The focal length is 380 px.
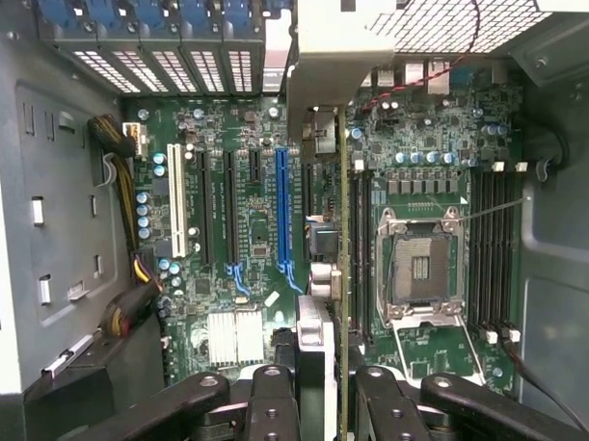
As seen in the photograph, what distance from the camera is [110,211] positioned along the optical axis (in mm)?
267

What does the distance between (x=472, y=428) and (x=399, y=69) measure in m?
0.265

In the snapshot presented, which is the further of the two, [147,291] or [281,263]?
[281,263]

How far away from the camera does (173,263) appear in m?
0.297

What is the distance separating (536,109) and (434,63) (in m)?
0.100

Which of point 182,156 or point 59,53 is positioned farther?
point 182,156

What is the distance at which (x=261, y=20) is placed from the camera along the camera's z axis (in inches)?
7.45

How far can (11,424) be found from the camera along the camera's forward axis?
0.517ft

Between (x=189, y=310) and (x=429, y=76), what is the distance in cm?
24.9

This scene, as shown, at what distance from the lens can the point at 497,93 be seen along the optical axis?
0.318m

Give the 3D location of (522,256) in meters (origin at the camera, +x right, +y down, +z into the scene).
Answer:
(0.199, 0.032, 0.330)

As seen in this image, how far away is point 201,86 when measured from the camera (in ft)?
0.886

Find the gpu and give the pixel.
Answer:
[343, 245]

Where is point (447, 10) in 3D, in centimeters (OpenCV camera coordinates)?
(8.1, -11.1, 20.2)

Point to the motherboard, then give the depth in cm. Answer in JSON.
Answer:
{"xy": [255, 235], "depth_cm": 30.6}

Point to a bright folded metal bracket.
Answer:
(322, 61)

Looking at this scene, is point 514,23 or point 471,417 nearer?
point 471,417

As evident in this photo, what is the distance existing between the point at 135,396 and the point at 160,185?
0.491 feet

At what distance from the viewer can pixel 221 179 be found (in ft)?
0.988

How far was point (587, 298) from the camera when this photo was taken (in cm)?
26.5
